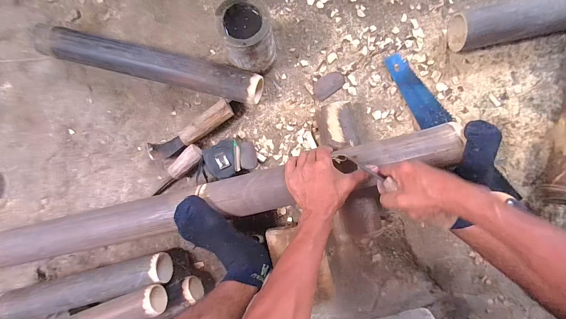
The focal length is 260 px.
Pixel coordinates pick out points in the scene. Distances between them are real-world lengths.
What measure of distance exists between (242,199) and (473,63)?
0.56 m

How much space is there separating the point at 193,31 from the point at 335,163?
0.44m

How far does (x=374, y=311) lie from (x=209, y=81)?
1.983 feet

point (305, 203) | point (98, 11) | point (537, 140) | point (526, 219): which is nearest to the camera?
point (526, 219)

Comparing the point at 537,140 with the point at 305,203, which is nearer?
the point at 305,203

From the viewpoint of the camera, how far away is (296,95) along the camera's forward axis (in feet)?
1.95

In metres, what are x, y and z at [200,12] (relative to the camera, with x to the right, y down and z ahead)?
(-0.188, -0.335, 0.607)

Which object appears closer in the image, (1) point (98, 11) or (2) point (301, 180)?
(2) point (301, 180)

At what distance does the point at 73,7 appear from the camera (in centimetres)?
63.2

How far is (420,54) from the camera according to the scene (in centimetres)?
57.1

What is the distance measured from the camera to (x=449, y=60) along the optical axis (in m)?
0.56

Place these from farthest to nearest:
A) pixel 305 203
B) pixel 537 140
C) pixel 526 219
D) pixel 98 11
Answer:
pixel 98 11 → pixel 537 140 → pixel 305 203 → pixel 526 219

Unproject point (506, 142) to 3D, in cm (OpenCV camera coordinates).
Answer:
(47.6, -3.7, 55.3)

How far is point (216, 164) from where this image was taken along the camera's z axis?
0.57 m

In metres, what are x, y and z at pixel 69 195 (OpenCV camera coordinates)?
(-0.506, 0.086, 0.632)

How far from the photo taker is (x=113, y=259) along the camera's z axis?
0.62 metres

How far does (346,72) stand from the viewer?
1.919 ft

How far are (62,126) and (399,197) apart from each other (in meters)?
0.74

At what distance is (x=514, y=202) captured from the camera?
0.53 m

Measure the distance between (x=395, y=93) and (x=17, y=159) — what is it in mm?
873

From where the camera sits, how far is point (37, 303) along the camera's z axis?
1.784ft

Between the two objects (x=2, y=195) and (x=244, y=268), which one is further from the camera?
(x=2, y=195)

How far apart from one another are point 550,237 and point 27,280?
1.02 meters
